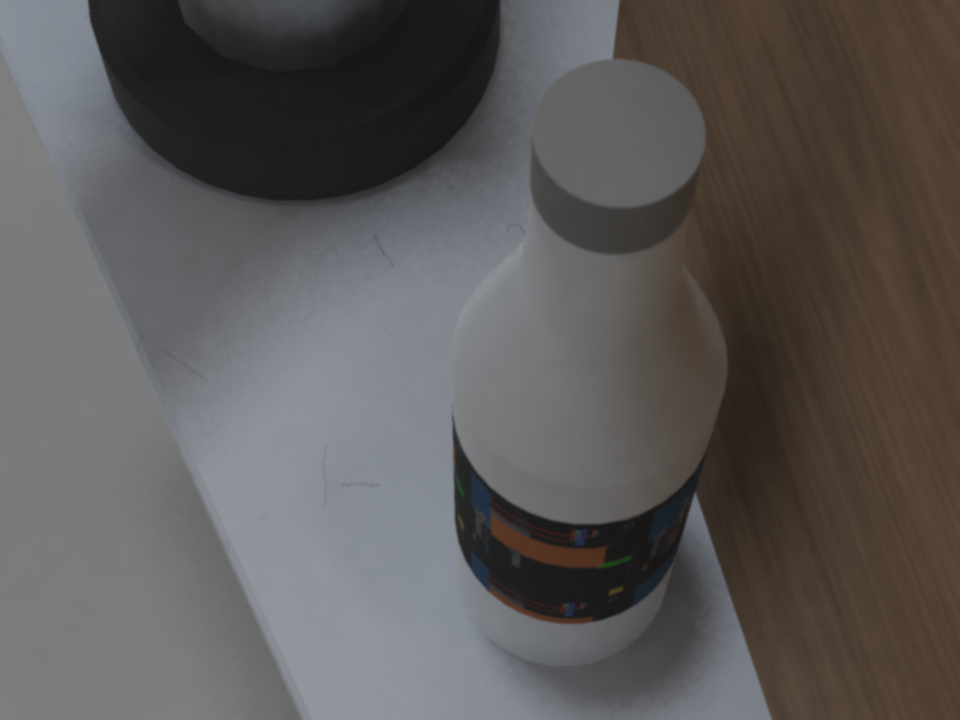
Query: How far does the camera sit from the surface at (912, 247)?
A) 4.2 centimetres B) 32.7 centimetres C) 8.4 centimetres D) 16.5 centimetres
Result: B) 32.7 centimetres
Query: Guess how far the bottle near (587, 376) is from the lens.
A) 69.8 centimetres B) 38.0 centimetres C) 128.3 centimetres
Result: B) 38.0 centimetres
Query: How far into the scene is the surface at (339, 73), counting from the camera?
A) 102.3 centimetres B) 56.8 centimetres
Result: B) 56.8 centimetres
